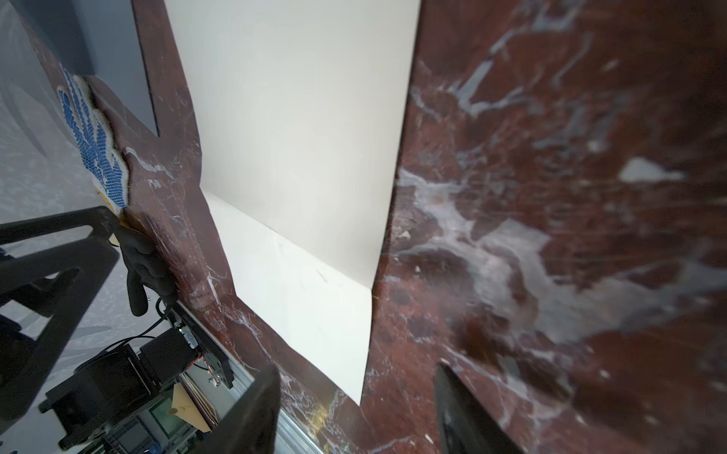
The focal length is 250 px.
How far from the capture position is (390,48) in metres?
0.074

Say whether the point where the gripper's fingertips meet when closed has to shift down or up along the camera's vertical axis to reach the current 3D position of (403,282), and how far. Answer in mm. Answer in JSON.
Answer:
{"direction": "up", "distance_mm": 30}

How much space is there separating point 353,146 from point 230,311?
0.797 feet

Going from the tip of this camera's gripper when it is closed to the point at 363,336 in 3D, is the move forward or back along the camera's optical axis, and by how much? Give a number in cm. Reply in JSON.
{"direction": "forward", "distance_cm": 4.3}

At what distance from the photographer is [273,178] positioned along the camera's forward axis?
0.436ft

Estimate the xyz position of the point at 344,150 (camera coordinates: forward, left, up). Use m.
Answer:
(0.098, 0.004, 0.028)

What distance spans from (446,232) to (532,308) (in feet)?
0.108

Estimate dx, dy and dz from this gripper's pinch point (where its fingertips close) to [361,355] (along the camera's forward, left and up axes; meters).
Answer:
(0.052, -0.003, -0.018)

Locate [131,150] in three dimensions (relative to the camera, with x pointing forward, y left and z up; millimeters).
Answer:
(265, 232, 76)

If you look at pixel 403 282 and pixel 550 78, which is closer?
pixel 550 78

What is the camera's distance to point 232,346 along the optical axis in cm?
31.8

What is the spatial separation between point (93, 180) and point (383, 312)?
0.519 metres

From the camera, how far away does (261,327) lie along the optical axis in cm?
22.9

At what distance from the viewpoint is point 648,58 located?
4.8 cm

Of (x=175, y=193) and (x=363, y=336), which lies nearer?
(x=363, y=336)

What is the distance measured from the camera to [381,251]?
107mm

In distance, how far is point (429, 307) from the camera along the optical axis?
10.2cm

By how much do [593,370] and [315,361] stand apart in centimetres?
15.7

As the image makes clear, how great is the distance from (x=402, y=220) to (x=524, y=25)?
0.191ft

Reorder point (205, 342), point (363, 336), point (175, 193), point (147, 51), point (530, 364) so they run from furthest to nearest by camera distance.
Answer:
1. point (205, 342)
2. point (175, 193)
3. point (147, 51)
4. point (363, 336)
5. point (530, 364)

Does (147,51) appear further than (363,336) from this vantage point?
Yes

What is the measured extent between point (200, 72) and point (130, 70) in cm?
10.3

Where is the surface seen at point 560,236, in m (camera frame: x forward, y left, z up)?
(0.067, -0.054, -0.002)

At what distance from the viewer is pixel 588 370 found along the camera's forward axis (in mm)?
75

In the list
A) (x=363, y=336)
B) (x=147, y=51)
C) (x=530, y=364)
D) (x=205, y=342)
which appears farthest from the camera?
(x=205, y=342)

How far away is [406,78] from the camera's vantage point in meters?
0.075

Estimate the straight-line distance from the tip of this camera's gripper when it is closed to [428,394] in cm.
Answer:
2.6
